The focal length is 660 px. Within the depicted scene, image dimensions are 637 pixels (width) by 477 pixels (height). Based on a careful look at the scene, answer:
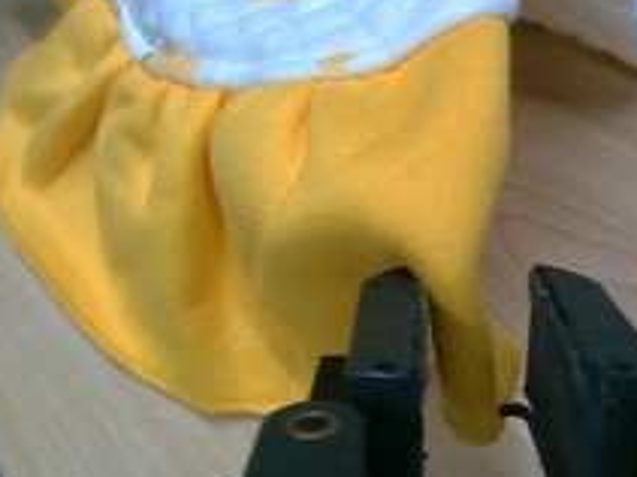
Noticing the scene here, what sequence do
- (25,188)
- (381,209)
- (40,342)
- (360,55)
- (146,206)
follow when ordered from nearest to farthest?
(381,209) < (360,55) < (146,206) < (40,342) < (25,188)

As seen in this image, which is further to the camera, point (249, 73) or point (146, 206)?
point (146, 206)

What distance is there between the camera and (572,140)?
17.4 centimetres

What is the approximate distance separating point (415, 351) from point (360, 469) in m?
0.02

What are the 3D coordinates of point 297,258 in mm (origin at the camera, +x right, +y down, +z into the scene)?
(-3, 3, 111)

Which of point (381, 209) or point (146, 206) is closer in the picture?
point (381, 209)

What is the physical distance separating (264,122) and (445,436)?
76 millimetres

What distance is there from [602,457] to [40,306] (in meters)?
0.17

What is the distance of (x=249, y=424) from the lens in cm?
15.3

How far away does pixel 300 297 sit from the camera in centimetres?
12.1

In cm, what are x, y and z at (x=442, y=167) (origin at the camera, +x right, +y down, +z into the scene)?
(1.8, -1.0, 9.1)

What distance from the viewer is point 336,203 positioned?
3.87 inches

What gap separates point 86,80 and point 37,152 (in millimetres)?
28

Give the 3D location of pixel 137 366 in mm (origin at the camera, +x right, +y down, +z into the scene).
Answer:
(-44, 32, 171)

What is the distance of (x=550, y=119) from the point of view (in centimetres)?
18.0

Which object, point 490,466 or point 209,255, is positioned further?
point 209,255

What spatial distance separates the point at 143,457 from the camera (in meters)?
0.16

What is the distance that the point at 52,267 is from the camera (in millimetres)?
196

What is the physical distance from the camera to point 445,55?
103 mm

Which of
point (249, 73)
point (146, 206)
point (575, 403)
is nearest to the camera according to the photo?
point (575, 403)

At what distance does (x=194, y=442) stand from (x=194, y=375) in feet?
0.05

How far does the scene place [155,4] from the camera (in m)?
0.18
